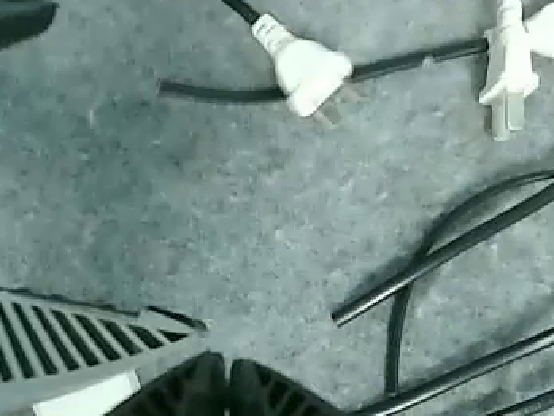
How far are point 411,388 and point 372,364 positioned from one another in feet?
0.050

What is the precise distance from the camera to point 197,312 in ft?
0.792

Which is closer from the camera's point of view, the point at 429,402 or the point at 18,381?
the point at 18,381

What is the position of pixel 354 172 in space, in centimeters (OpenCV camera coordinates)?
(2.8, -1.3, 25.7)

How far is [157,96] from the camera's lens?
0.261 metres

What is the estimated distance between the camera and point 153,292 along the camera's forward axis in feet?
0.795

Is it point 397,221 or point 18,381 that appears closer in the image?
point 18,381

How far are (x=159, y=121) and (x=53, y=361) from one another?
0.151m

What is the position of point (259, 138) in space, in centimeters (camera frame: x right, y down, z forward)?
(-0.6, -2.5, 25.8)

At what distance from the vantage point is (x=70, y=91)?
10.22 inches

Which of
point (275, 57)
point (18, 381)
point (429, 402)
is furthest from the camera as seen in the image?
point (275, 57)

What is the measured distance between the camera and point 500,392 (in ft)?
0.783

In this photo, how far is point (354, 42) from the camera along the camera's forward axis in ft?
0.885

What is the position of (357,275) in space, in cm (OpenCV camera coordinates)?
(2.8, 2.3, 24.7)

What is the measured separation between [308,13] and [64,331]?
184 millimetres

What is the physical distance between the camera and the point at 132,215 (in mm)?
249

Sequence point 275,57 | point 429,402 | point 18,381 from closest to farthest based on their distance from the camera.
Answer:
point 18,381
point 429,402
point 275,57

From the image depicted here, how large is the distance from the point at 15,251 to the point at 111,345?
13.4 cm

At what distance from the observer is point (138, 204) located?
9.85 inches

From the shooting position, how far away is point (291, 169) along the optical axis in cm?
25.6

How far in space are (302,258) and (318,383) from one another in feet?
0.141

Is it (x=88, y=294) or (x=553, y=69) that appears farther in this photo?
(x=553, y=69)

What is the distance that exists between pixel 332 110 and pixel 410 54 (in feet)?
0.121
